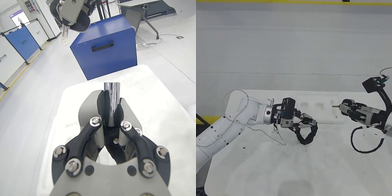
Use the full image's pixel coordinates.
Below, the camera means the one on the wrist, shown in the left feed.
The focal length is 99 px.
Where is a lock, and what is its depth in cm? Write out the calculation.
Location: (111, 95)
Edges: (112, 82), (112, 126)
Size in the image = 126 - 82 = 44 px
True size ~ 4.9 cm
Depth = focal length * true size / size in the image = 99 * 4.9 / 44 = 11.0 cm
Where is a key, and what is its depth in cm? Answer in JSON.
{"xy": [65, 35], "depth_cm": 14.0}
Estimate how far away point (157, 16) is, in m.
3.523
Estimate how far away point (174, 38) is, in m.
2.100
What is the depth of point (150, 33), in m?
2.604
